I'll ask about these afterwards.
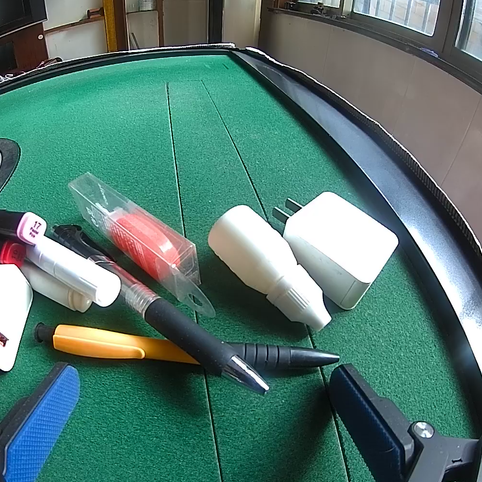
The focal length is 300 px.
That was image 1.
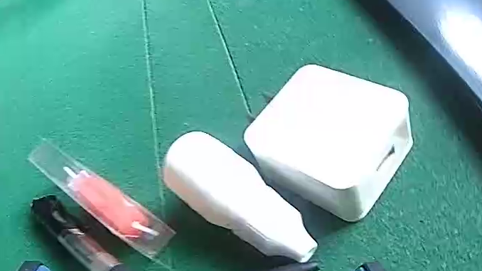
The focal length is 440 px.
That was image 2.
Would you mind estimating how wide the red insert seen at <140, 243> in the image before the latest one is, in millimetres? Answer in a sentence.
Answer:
The estimated width of the red insert seen at <140, 243> in the image before the latest one is 21mm.
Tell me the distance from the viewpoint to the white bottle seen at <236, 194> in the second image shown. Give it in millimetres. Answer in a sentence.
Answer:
Looking through the camera, the white bottle seen at <236, 194> in the second image shown is about 151mm away.
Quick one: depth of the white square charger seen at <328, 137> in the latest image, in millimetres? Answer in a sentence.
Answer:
The camera's distance to the white square charger seen at <328, 137> in the latest image comes out to 145mm.
